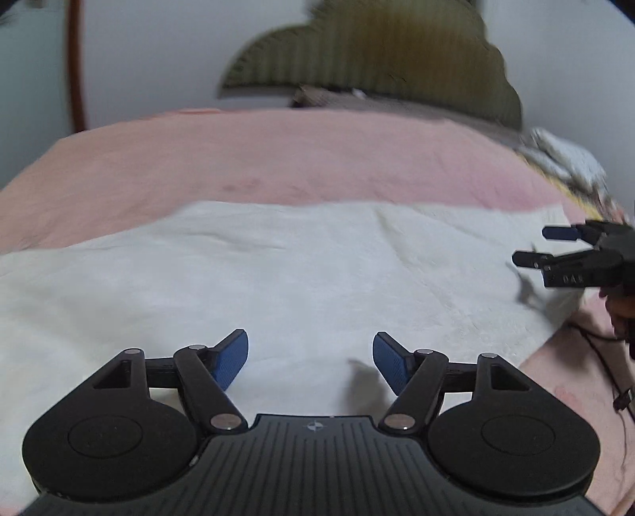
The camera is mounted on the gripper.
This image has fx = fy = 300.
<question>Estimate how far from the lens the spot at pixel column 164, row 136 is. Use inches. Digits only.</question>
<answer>16.3</answer>
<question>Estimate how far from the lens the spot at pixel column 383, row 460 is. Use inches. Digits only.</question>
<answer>1.8</answer>
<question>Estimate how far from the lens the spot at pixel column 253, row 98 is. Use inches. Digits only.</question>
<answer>51.0</answer>
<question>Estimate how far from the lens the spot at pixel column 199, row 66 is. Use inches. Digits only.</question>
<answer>43.7</answer>
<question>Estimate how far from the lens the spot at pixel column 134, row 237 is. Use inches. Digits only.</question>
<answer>8.3</answer>
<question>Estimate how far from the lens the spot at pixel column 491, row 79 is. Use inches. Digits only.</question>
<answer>55.2</answer>
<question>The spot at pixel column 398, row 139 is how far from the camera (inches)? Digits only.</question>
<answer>21.4</answer>
